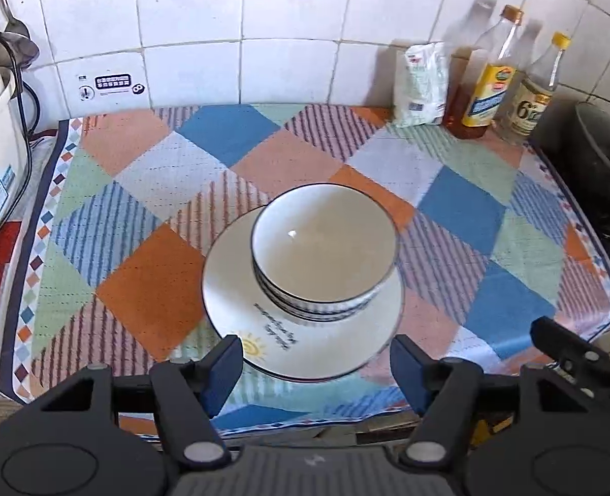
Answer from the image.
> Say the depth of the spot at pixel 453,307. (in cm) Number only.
43.1
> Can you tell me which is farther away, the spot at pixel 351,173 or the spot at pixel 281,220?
spot at pixel 351,173
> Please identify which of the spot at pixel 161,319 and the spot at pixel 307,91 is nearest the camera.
spot at pixel 161,319
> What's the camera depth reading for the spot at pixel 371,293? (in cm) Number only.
28.8
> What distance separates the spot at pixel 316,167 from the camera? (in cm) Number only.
53.4
